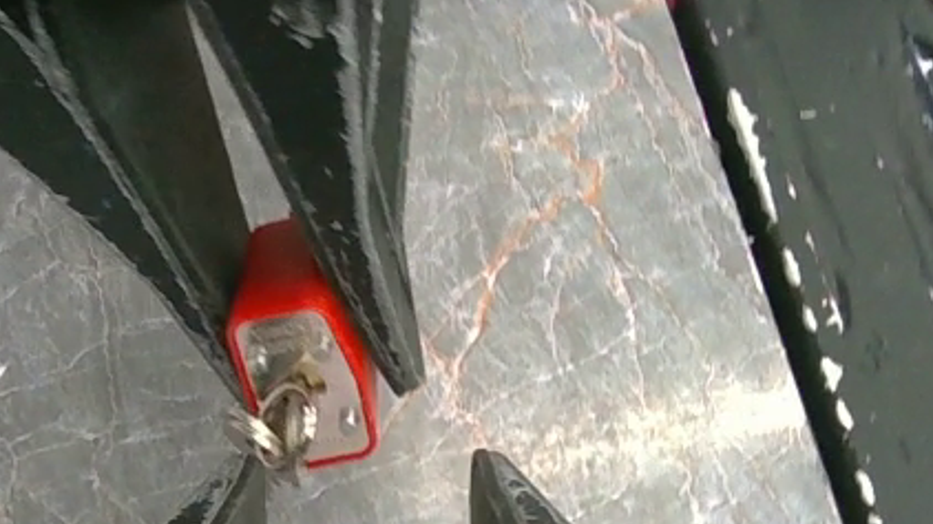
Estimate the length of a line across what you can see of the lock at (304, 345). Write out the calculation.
Physical size ≈ 2.0 cm
Endpoints: (232, 351), (362, 341)
Apparent size = √((362 − 232)² + (351 − 341)²) = 130 px
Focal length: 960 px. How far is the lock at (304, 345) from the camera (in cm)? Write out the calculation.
Distance from the camera = focal length × physical size ÷ apparent size = 960 × 2.0 ÷ 130 = 14.8 cm
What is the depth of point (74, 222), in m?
0.29
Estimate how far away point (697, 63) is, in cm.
31.0
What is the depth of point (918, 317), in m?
0.27
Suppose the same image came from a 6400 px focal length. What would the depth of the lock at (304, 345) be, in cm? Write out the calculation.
Distance from the camera = focal length × physical size ÷ apparent size = 6400 × 2.0 ÷ 130 = 98.5 cm
